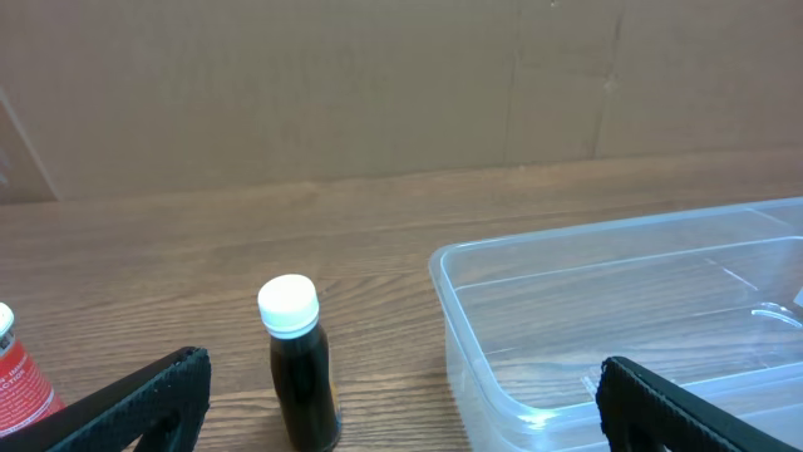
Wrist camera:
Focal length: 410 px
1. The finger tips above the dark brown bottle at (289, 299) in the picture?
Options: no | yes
no
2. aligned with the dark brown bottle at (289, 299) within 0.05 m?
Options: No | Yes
No
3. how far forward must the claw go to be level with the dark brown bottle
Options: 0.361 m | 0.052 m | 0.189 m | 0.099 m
0.099 m
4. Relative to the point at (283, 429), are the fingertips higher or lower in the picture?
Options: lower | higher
higher
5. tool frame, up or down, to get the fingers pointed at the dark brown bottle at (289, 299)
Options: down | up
down
